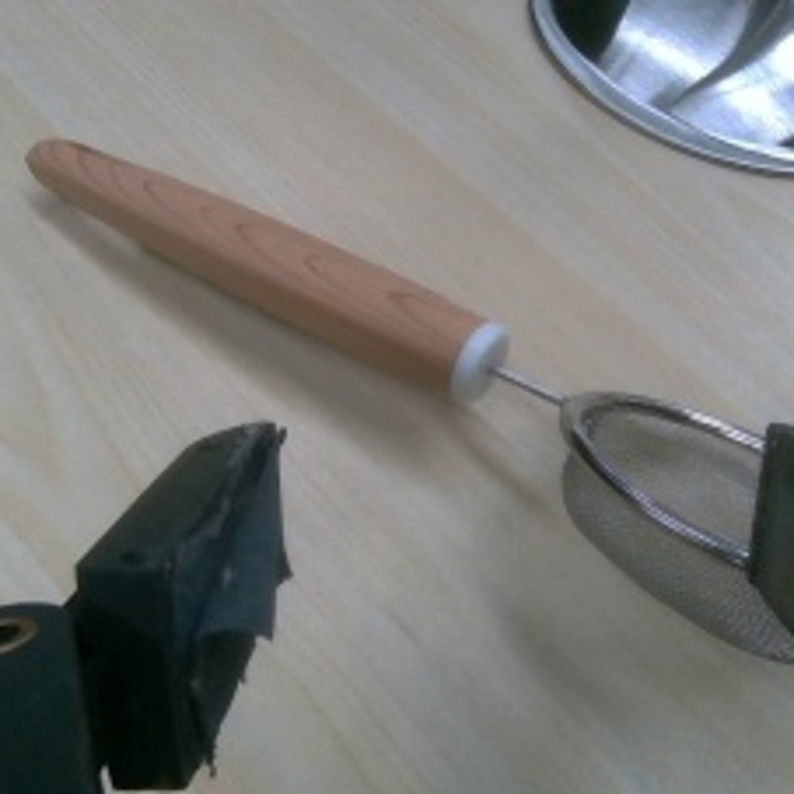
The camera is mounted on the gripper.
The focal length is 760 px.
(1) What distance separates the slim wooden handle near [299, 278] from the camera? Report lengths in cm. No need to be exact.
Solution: ~15 cm.
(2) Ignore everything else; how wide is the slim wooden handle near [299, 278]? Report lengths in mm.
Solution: ~17 mm.
